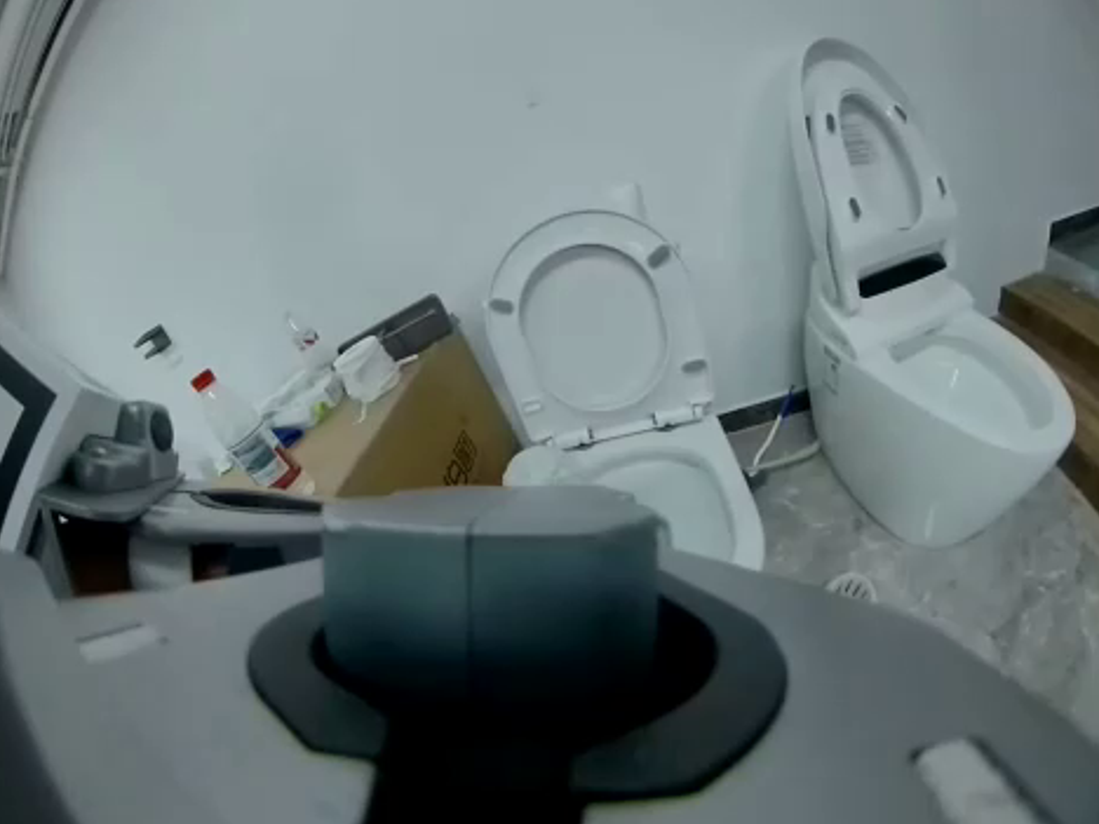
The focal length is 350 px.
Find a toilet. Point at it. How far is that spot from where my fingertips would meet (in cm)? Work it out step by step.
Where the fingertips would meet: at (494, 535), depth ≈ 10.7 cm
Toilet: at (592, 325), depth ≈ 59.0 cm
Forward = object depth - fingertip depth = 59.0 - 10.7 = 48.3 cm
Right of the fingertips ≈ 13.7 cm
Down from the fingertips ≈ -12.8 cm
Total distance = √(forward² + right² + down²) = √(48.3² + 13.7² + (-12.8)²) = 51.8 cm
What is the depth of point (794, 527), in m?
0.692
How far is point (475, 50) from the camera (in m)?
0.606
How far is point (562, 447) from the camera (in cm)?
68.0
